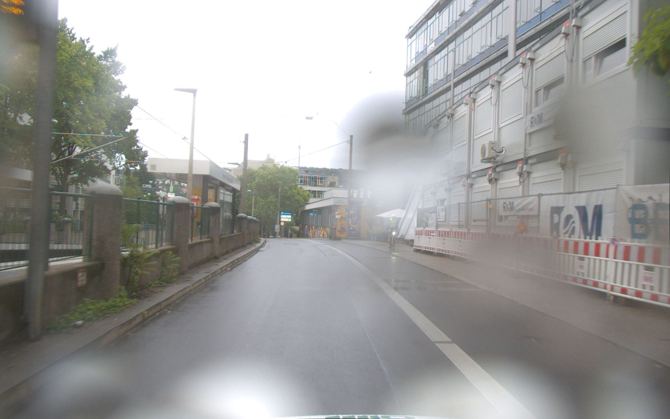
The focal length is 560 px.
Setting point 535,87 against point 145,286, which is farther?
point 535,87

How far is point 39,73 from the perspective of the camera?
18.5ft

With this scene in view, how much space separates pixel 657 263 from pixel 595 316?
68.5 inches

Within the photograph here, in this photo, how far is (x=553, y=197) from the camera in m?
13.2

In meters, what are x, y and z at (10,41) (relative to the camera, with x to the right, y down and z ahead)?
(-3.45, -1.64, 5.88)

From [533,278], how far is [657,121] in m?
4.60

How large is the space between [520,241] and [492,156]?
3.47 m

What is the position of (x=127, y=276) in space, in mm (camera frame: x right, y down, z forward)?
(-3286, 1029, 8683)

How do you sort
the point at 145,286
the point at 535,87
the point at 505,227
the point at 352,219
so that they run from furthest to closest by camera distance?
1. the point at 352,219
2. the point at 505,227
3. the point at 535,87
4. the point at 145,286

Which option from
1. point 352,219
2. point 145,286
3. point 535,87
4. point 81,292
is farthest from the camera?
point 352,219

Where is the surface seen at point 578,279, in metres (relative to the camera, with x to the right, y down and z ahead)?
(4.89, 1.43, 11.58)

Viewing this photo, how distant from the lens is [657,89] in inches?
399

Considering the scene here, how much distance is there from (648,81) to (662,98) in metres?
0.40

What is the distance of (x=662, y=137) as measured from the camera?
10153mm

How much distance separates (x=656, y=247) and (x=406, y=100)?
45.6 meters

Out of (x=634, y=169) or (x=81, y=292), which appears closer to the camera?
(x=81, y=292)

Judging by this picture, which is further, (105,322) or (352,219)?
(352,219)

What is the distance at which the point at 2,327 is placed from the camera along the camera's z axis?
202 inches

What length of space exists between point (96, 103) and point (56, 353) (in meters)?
44.3

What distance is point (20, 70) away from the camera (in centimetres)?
524

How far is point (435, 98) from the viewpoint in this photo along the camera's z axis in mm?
46398

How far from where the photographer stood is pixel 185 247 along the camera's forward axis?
12275 millimetres

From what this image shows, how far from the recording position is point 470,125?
66.3 ft
